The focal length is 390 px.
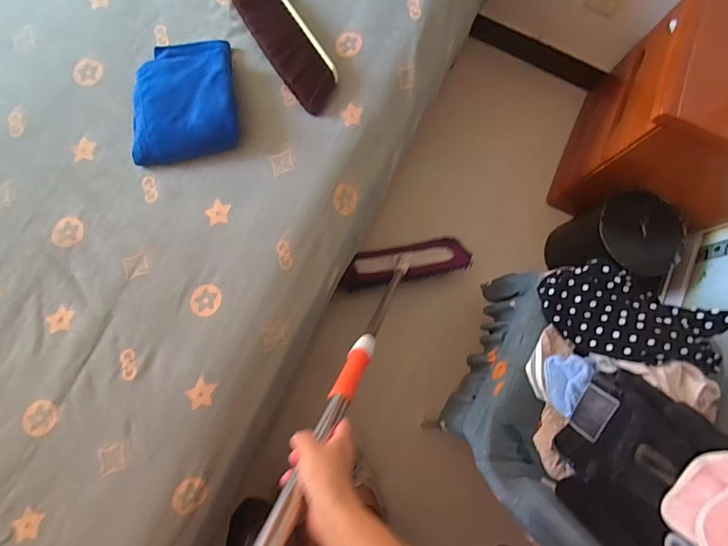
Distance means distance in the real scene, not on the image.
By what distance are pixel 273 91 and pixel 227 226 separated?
11.92 inches

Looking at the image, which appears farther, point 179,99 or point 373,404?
point 373,404

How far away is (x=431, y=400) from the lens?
1.181 metres

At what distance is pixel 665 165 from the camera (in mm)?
1133

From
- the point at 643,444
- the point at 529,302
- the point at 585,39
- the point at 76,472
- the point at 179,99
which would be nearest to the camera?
the point at 643,444

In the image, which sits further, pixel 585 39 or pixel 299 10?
pixel 585 39

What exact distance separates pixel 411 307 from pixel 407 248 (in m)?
0.182

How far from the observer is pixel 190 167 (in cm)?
75.5

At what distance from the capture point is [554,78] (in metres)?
1.442

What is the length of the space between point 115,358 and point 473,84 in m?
1.384

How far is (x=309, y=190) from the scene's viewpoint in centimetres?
76.2

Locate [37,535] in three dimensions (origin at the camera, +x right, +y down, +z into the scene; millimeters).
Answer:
(-515, 414, 592)

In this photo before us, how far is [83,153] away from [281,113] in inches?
15.44

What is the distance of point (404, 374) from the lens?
1.215 metres

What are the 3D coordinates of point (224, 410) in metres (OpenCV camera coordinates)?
(-0.239, 0.235, 0.661)

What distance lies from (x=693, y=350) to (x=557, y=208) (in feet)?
2.217

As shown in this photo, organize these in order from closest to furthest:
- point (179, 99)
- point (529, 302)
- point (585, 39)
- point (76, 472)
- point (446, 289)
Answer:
point (76, 472) → point (179, 99) → point (529, 302) → point (446, 289) → point (585, 39)

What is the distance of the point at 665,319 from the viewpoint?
0.709 metres

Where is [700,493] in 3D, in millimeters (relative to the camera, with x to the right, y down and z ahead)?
(364, 239, 434)

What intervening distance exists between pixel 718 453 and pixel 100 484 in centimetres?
85.1

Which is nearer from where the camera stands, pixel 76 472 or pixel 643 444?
pixel 643 444

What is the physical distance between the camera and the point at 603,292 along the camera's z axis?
0.747 metres

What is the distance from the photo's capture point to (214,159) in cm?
76.0
